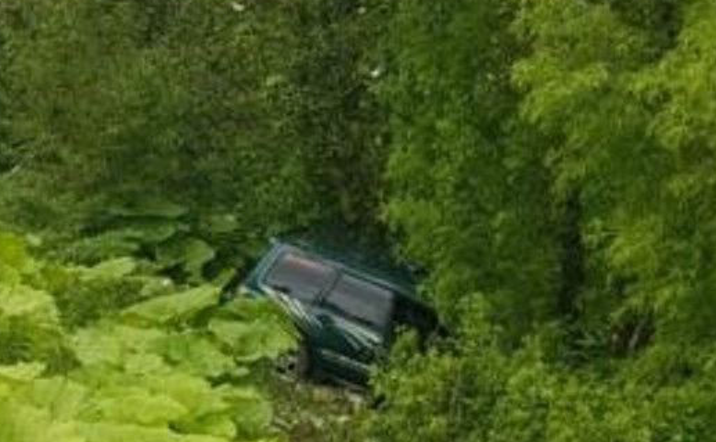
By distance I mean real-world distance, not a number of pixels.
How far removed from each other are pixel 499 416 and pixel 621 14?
302 cm

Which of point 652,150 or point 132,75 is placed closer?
point 652,150

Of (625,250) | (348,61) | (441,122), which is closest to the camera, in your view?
(625,250)

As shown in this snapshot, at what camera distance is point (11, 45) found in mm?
14105

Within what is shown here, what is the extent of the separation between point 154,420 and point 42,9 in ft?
29.9

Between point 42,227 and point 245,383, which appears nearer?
point 245,383

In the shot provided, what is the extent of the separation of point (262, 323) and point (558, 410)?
1.96 m

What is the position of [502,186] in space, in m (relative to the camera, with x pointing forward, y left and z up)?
(10.86, -1.15, 0.27)

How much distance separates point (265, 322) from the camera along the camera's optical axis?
8.47 m

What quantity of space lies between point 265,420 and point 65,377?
1120 millimetres

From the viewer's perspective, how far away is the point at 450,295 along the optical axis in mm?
10941

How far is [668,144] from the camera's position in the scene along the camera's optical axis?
7.69m

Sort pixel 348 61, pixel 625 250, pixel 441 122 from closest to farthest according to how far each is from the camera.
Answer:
pixel 625 250 → pixel 441 122 → pixel 348 61

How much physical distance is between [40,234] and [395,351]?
14.5ft

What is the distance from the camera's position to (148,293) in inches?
357

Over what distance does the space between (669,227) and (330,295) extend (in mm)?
4266

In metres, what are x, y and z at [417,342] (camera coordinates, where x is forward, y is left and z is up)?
(10.51, -0.47, -0.95)

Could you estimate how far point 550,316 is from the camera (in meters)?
10.7

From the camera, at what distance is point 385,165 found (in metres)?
12.9

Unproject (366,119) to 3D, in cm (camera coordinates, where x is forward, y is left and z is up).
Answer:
(1384, -8, 102)

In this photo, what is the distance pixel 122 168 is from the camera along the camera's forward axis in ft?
42.4

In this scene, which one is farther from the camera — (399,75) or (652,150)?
(399,75)

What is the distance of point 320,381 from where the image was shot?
11.6m
